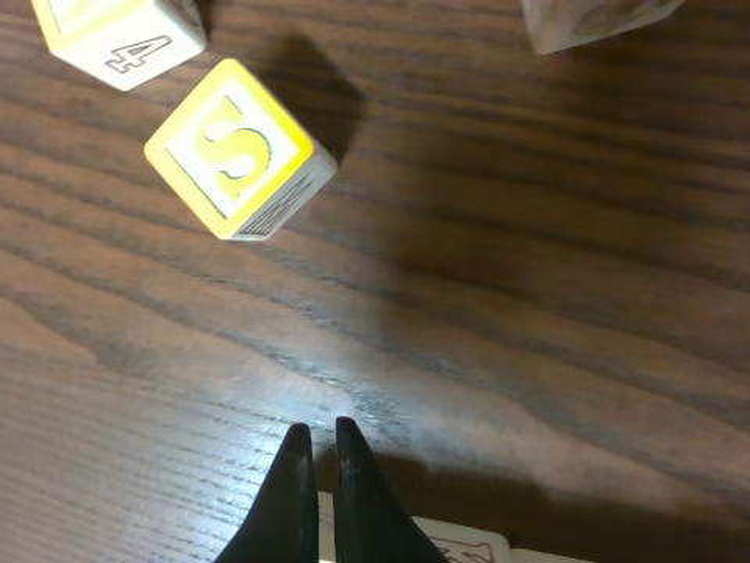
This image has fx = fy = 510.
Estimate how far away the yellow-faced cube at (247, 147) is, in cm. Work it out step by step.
Real size ~ 3.0 cm
Edges: (189, 206), (285, 109)
Apparent size = sqrt((285 - 189)**2 + (206 - 109)**2) = 136 px
Depth = focal length * real size / apparent size = 510 * 3.0 / 136 = 11.2 cm
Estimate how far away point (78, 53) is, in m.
0.12
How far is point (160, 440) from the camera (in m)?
0.15
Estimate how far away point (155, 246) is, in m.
0.15
